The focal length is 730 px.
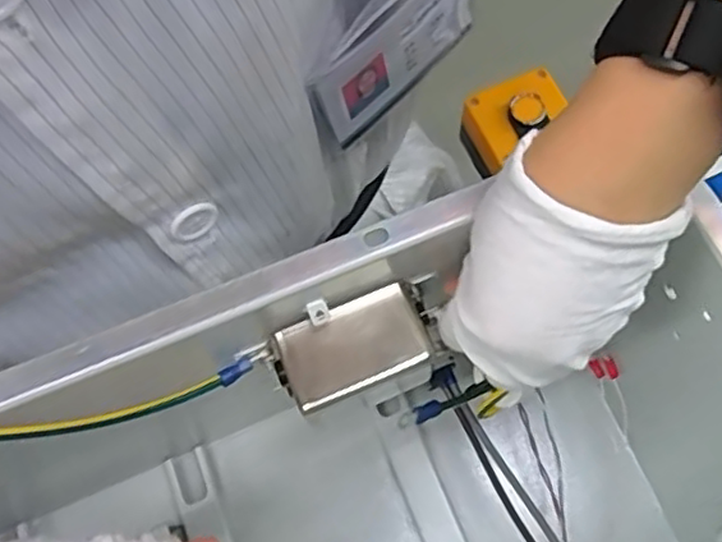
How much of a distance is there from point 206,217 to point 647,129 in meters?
0.170

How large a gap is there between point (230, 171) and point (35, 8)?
0.100 meters

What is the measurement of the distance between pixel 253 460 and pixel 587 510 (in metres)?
0.218

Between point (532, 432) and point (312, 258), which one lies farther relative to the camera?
point (532, 432)

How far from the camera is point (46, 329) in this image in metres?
0.300

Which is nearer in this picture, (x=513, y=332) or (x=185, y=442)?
(x=513, y=332)

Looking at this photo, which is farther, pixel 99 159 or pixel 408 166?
pixel 408 166

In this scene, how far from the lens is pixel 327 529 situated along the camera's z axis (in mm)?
483

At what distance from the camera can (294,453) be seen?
499 mm

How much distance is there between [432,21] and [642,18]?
0.388ft

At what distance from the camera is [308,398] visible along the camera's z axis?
315mm

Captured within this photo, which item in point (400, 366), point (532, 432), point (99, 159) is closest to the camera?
point (99, 159)

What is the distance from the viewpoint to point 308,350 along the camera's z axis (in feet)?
1.049

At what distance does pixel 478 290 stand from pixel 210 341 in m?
0.138

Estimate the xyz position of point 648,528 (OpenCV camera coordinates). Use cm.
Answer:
(18.2, 16.1, 46.4)

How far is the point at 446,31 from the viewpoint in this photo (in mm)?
338

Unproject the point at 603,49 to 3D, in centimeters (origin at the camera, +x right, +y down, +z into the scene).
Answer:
(8.3, -7.6, 23.8)

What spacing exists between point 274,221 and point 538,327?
131mm

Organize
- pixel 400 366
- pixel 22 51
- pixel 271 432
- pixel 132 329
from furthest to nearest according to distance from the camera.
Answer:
1. pixel 271 432
2. pixel 400 366
3. pixel 132 329
4. pixel 22 51

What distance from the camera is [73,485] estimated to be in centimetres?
48.7

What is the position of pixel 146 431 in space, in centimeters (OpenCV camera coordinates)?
(-13.6, 10.1, 49.1)

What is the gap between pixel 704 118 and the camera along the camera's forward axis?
0.734 ft

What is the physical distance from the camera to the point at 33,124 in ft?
0.710
